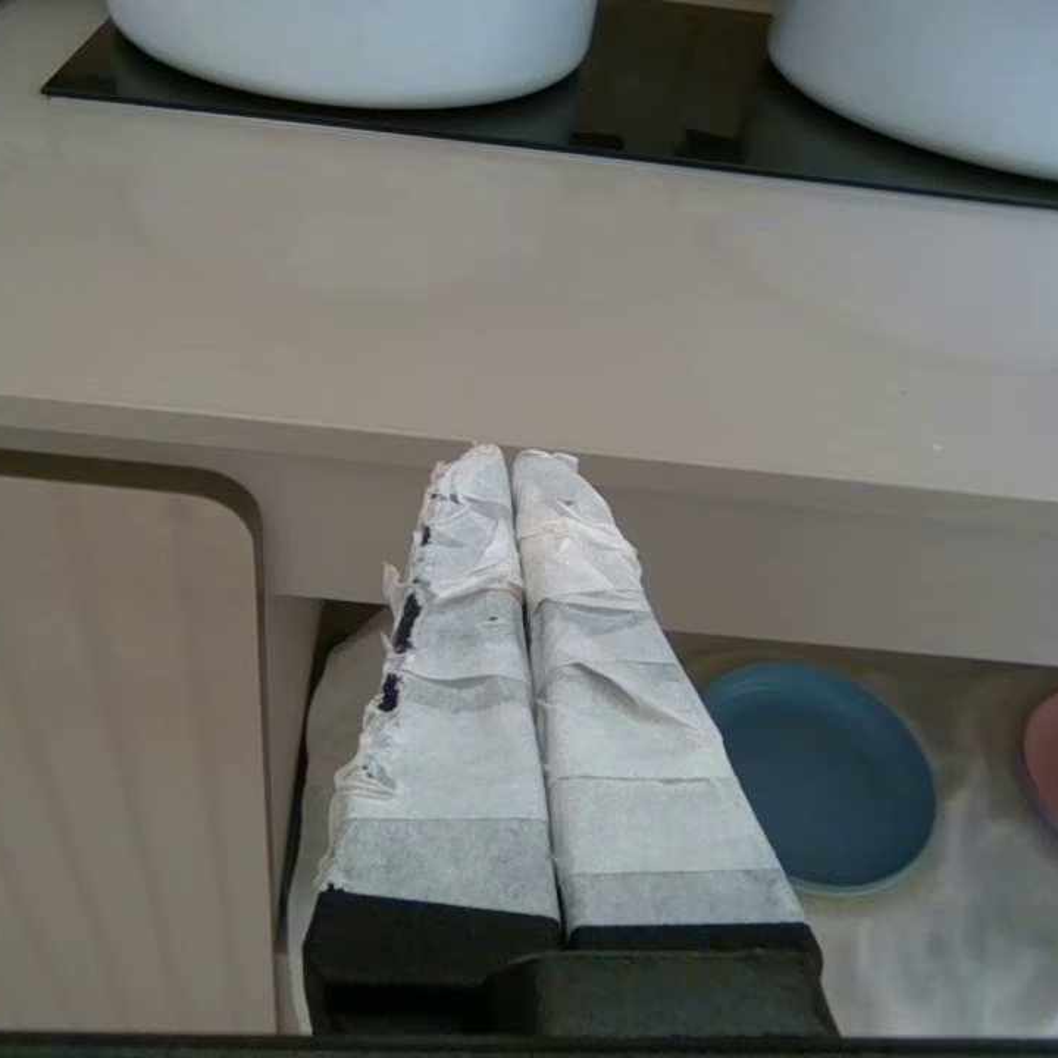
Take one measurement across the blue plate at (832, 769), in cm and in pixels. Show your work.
True span: about 18.4 cm
Edges: (779, 663), (888, 881)
Apparent span = sqrt((888 - 779)^2 + (881 - 663)^2) = 244 px
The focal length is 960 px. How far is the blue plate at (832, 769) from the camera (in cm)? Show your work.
Distance = focal length * true span / apparent span = 960 * 18.4 / 244 = 72.4 cm
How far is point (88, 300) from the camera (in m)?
0.39
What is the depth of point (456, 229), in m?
0.46
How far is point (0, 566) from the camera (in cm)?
38.7
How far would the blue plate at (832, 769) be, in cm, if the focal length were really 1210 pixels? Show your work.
Distance = focal length * true span / apparent span = 1210 * 18.4 / 244 = 91.2 cm
